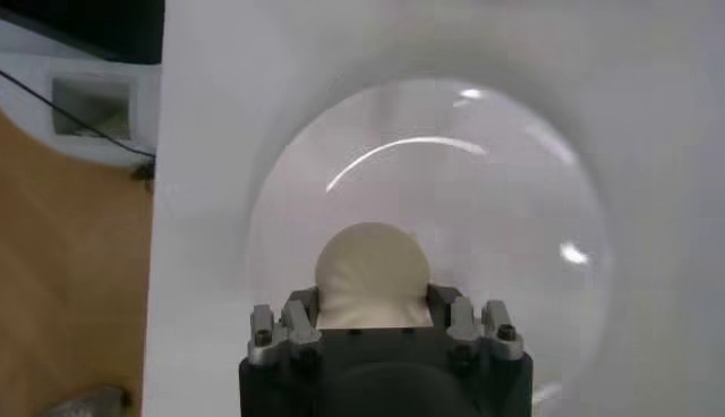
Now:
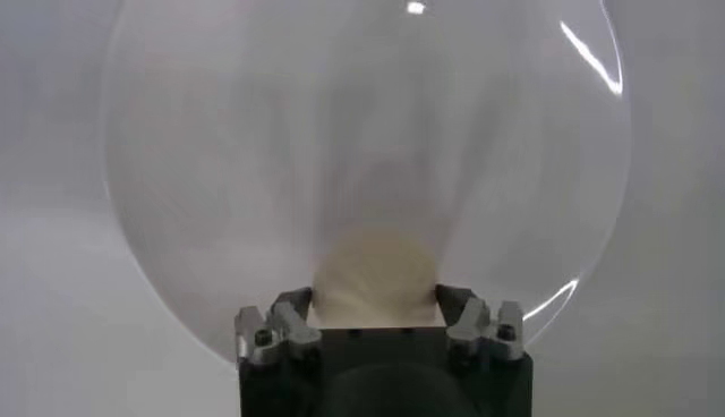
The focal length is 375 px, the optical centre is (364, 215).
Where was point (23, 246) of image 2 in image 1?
[184, 340]
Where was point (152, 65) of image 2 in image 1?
[275, 223]
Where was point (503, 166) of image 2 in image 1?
[516, 277]
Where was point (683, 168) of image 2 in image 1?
[664, 272]
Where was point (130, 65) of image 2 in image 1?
[262, 225]
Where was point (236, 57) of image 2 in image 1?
[326, 212]
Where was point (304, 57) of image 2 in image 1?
[371, 208]
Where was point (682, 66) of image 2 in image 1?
[652, 196]
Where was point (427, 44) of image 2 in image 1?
[456, 195]
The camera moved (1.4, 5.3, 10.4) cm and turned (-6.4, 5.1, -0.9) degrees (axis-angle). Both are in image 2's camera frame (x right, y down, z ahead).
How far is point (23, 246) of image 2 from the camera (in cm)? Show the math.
In image 1: (184, 340)
Lens distortion: small
With the camera's turn undone = (184, 340) rotated by (6.4, -5.1, 0.9) degrees = (146, 297)
Disparity in x = 146 - 23 = 123 px
Pixels from centre = 146 - 364 = -218 px
Depth = (focal length · move right - pixels from centre · move ahead) / disparity = (375 · 1.4 - (-218) · 10.4) / 123 = (525 - (-2267.2)) / 123 = 2792.2 / 123 = 22.7 cm
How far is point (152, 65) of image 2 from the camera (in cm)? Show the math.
In image 1: (275, 223)
Lens distortion: small
With the camera's turn undone = (275, 223) rotated by (6.4, -5.1, 0.9) degrees = (239, 179)
Disparity in y = 179 - 65 = 114 px
Pixels from centre = 179 - 215 = -36 px
Depth = (focal length · move down - pixels from centre · move ahead) / disparity = (375 · 5.3 - (-36) · 10.4) / 114 = (1987.5 - (-374.4)) / 114 = 2361.9 / 114 = 20.7 cm
